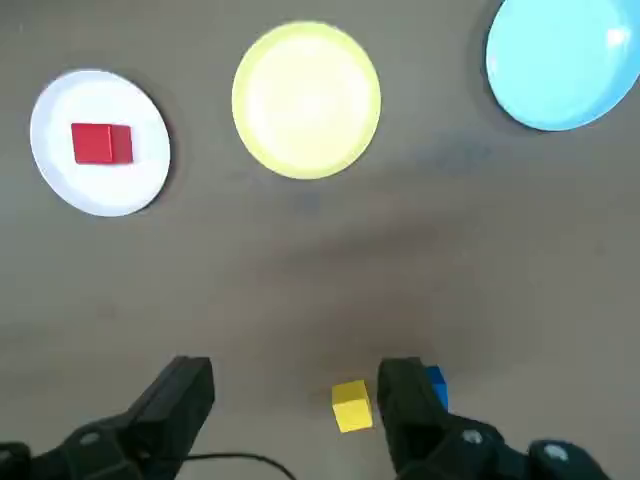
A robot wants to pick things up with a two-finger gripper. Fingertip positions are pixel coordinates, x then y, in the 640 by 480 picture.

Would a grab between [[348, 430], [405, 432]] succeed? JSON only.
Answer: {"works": false, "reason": "misses"}

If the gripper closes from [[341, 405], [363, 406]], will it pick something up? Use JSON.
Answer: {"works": false, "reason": "too_narrow"}

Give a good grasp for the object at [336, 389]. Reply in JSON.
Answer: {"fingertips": [[329, 408], [375, 397]]}

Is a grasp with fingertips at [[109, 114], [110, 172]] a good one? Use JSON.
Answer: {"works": true}

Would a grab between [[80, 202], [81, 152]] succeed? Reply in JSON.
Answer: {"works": false, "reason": "finger_hits_object"}

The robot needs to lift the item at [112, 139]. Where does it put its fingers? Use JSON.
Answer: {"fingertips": [[103, 108], [111, 178]]}

